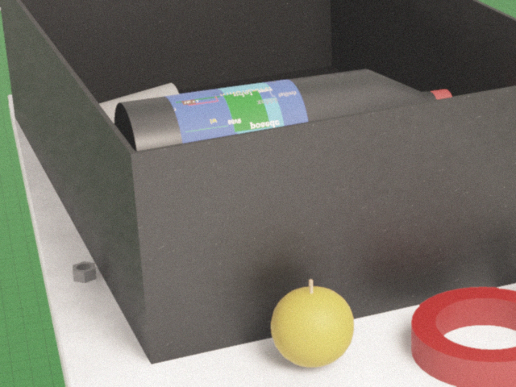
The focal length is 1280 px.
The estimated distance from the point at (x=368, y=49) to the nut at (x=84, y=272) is 0.5 metres.
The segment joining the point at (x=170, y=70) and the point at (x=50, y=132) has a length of 0.3 metres.
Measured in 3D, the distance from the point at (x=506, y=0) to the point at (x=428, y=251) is 4.4 metres.
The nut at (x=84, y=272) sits 1.1 metres from the camera.
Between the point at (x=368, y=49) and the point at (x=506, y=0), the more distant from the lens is the point at (x=506, y=0).
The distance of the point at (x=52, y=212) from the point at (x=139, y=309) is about 0.3 metres.
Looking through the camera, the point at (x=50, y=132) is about 1.2 metres away.
